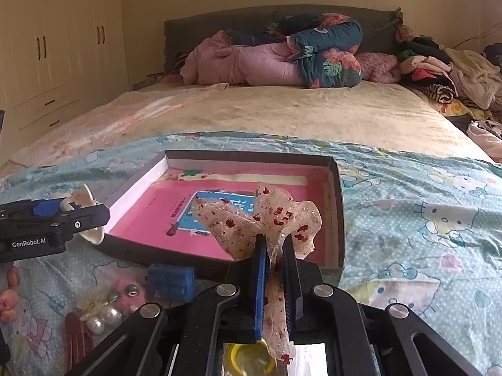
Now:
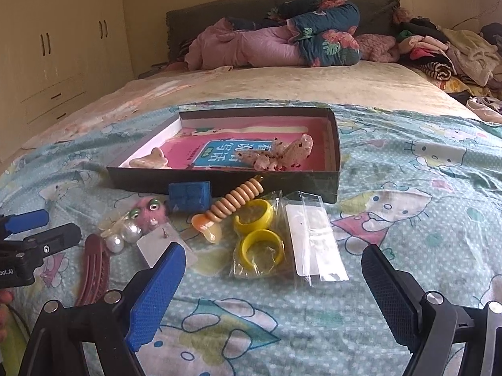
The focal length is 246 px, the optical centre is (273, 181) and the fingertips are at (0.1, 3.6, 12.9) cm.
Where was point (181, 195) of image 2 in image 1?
[162, 282]
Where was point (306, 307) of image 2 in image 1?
out of view
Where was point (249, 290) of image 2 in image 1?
out of view
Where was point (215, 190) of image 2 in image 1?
[200, 272]
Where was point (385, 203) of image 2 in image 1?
[390, 296]
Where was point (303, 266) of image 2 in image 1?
out of view
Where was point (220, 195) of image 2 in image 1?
[205, 277]
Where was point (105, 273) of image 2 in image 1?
[89, 353]
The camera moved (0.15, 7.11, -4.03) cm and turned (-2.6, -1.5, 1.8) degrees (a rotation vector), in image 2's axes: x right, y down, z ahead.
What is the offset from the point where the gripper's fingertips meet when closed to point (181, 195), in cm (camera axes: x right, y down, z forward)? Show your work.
Same point in image 1: (162, 282)
Lens distortion: too large to triangulate
Depth ≈ 23.8 cm
Right of the camera ≈ -9.4 cm
Down from the camera ≈ 1.4 cm
From the fingertips = (right, down, depth) − fingertips = (-9.4, 1.4, 23.8) − (0.1, 3.6, 12.9) = (-9.5, -2.2, 10.9) cm
Between the fingers? no
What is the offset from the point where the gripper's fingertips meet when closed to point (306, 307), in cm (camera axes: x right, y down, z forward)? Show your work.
Same point in image 1: out of view, so can't triangulate
Depth ≈ 16.0 cm
Right of the camera ≈ 2.4 cm
Down from the camera ≈ 9.1 cm
From the fingertips = (right, down, depth) − fingertips = (2.4, 9.1, 16.0) − (0.1, 3.6, 12.9) = (2.3, 5.5, 3.1) cm
Between the fingers? no
